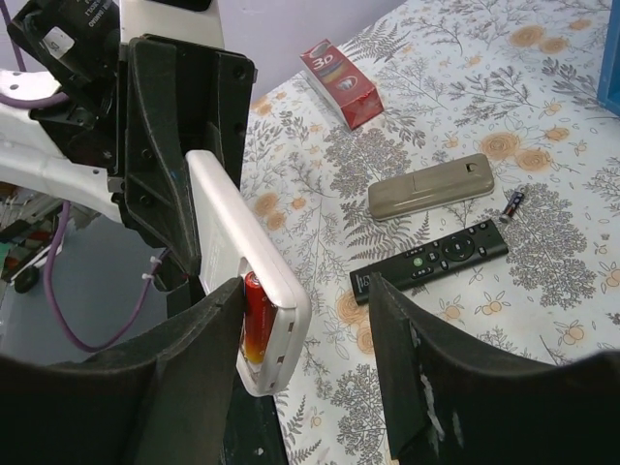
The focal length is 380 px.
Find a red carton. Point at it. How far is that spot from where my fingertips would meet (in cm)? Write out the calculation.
Where the fingertips would meet: pixel (306, 285), depth ≈ 14.9 cm
Red carton: pixel (334, 77), depth ≈ 55.8 cm
Forward = object depth − fingertip depth = 55.8 − 14.9 = 40.9 cm
Right of the fingertips ≈ 3.7 cm
Down from the fingertips ≈ -25.4 cm
Straight-line distance = √(forward² + right² + down²) = √(40.9² + 3.7² + (-25.4)²) = 48.3 cm
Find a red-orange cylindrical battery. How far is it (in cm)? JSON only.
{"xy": [262, 310], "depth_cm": 13.9}
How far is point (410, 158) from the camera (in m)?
0.465
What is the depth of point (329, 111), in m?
0.584
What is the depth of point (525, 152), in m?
0.398
